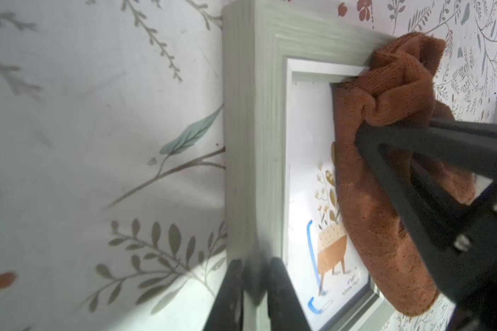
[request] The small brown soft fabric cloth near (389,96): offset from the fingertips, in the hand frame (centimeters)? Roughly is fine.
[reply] 6 cm right, 5 cm up, 5 cm forward
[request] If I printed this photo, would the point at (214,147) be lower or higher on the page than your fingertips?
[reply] higher
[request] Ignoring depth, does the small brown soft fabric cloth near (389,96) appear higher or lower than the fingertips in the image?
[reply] higher
